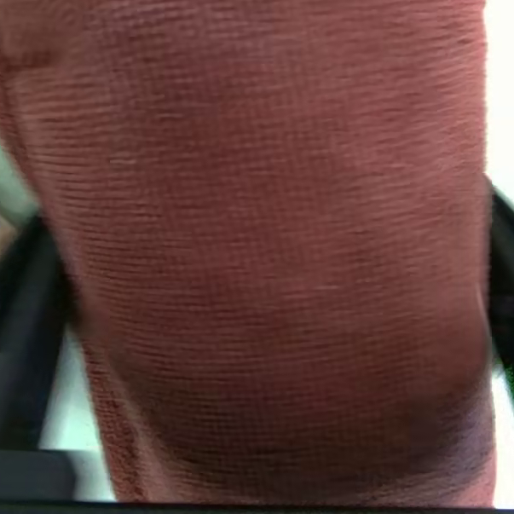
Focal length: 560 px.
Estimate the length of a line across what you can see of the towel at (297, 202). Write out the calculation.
Real size ≈ 6.8 cm
Endpoints: (40, 202), (488, 203)
Size in pixels = √((488 - 40)² + (203 - 202)²) = 448 px
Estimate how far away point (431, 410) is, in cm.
8.5
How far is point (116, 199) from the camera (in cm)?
7.8
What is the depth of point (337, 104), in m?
0.071
